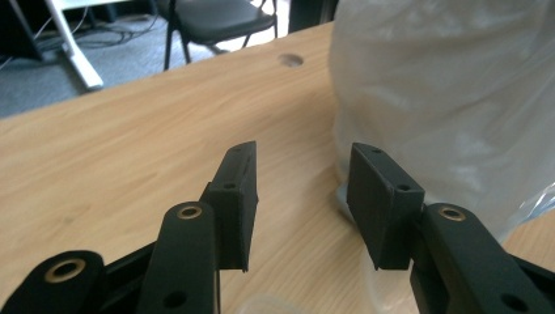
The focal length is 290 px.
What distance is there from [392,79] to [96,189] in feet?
1.01

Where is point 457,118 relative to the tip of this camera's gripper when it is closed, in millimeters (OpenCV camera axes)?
(102, -26, 63)

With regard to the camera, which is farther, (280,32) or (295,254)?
(280,32)

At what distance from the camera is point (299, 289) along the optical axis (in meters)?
0.25

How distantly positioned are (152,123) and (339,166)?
253 millimetres

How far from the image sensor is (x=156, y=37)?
178.8 centimetres

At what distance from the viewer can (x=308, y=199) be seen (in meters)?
0.32

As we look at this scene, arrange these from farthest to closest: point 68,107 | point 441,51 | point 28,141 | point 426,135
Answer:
1. point 68,107
2. point 28,141
3. point 426,135
4. point 441,51

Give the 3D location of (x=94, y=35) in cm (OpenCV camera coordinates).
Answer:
(-112.0, -74.7, 172.9)

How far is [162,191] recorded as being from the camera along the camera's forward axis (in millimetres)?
309

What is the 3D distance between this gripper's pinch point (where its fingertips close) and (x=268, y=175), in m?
0.23

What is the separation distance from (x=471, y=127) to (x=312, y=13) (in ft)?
5.01

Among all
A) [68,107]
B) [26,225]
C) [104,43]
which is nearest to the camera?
[26,225]

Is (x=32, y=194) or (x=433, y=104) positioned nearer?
(x=433, y=104)

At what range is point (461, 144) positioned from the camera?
17.9 cm

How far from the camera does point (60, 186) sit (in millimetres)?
302

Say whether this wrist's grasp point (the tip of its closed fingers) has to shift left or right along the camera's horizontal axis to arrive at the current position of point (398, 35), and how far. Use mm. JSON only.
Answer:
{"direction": "right", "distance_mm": 66}

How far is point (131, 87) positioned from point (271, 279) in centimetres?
35.6

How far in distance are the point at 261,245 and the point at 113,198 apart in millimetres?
164

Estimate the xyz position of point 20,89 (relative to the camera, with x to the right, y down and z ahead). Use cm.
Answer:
(-121.3, -32.1, 133.1)

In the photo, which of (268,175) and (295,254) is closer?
(295,254)

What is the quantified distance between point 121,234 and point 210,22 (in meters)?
0.90

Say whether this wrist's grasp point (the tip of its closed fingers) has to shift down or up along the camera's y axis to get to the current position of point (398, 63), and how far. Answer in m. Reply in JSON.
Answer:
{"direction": "up", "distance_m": 0.064}

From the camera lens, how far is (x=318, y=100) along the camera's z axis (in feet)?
1.49

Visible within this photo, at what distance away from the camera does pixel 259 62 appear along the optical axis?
518mm

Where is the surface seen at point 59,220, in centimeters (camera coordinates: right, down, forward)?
(-21.4, 6.2, 27.6)

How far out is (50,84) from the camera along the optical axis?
1.38 meters
